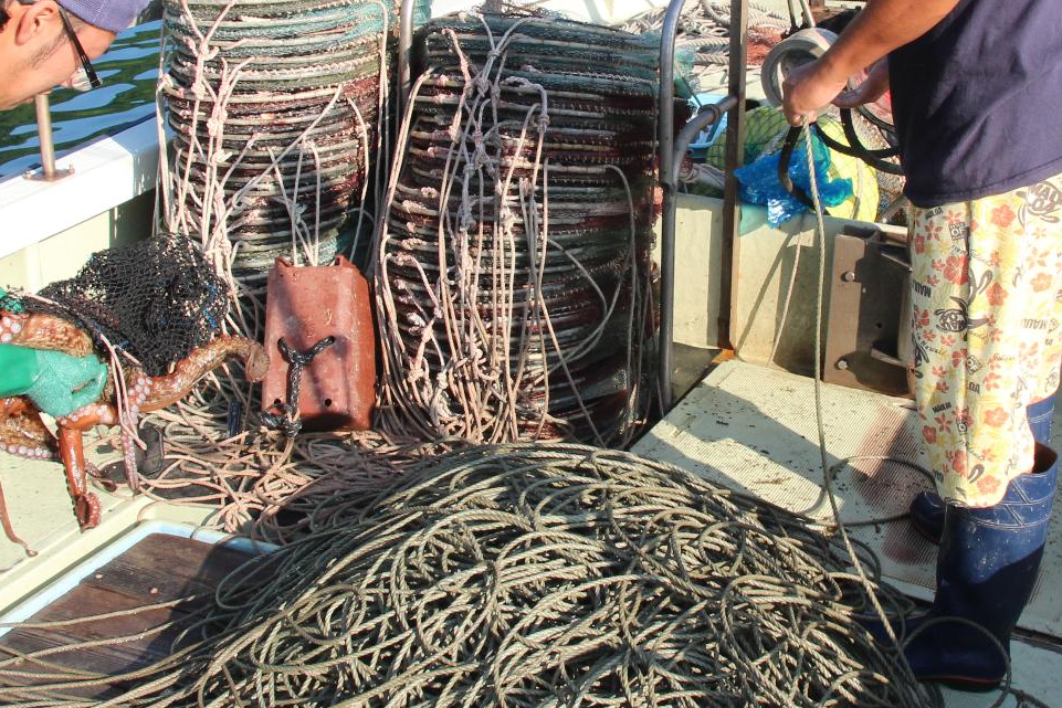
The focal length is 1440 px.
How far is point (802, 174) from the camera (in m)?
3.689
